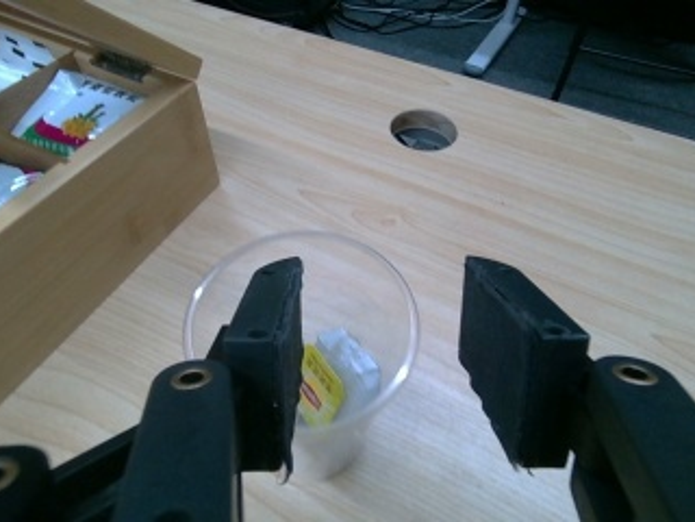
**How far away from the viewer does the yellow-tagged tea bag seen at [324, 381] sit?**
About 0.185 m

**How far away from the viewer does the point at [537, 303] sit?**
About 0.078 m

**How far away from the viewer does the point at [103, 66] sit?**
About 0.263 m

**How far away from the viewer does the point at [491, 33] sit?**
About 1.695 m

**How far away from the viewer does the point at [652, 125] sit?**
About 1.469 m

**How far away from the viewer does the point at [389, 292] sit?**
About 0.160 m

